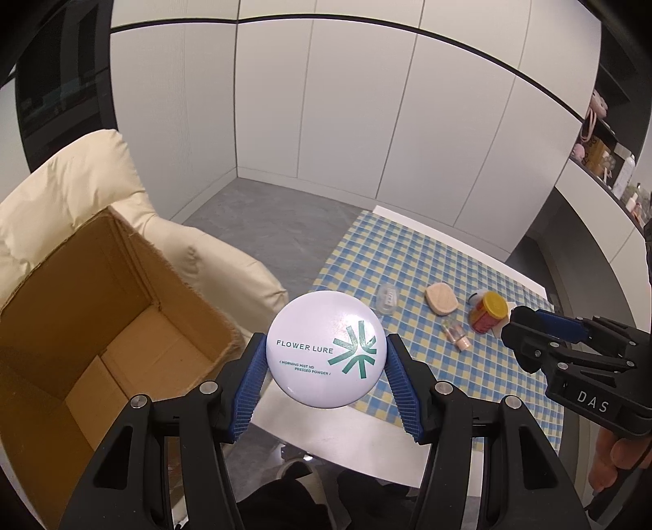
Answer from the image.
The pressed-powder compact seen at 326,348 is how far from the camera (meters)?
0.109 m
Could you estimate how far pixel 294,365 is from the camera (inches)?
4.2 in
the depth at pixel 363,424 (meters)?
0.277 m
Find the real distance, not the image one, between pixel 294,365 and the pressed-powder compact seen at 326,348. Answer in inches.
0.6 in
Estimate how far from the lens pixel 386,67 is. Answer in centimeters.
78.5 cm
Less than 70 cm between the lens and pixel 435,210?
no
